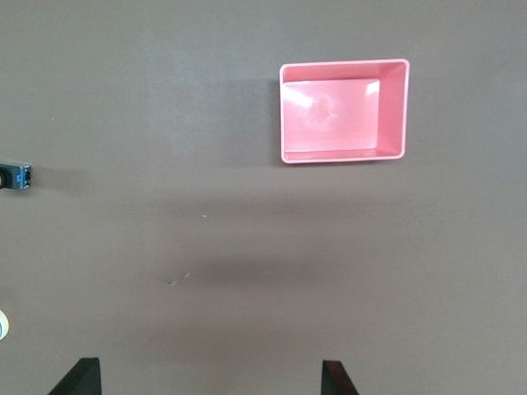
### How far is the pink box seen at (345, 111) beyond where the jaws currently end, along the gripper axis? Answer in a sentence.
Projected onto the approach axis, the distance from the fingertips to the pink box seen at (345, 111) comes to 35.0 cm.

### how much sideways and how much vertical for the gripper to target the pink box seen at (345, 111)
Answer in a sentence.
Lining the jaws up with the pink box seen at (345, 111) requires a translation of 15.3 cm right and 18.0 cm up.

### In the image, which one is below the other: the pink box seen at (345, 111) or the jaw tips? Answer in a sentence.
In the image, the jaw tips are below the pink box seen at (345, 111).

